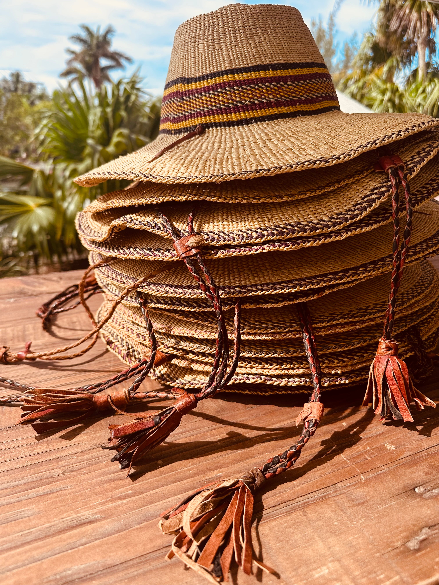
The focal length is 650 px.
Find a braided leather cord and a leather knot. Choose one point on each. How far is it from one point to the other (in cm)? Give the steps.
Braided leather cord: at (215, 304), depth ≈ 58.4 cm
Leather knot: at (115, 399), depth ≈ 64.9 cm
Difference across the image ≈ 13.8 cm
Depth difference = 64.9 − 58.4 = 6.5 cm
Distance = √(difference across the image² + depth difference²) = √(13.8² + 6.5²) = 15.3 cm
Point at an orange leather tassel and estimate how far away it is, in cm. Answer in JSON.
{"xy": [216, 527], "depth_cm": 50.3}
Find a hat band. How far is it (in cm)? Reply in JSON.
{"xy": [247, 96], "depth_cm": 66.6}
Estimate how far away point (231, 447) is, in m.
0.60
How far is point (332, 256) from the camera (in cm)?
61.4
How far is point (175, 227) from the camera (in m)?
0.61
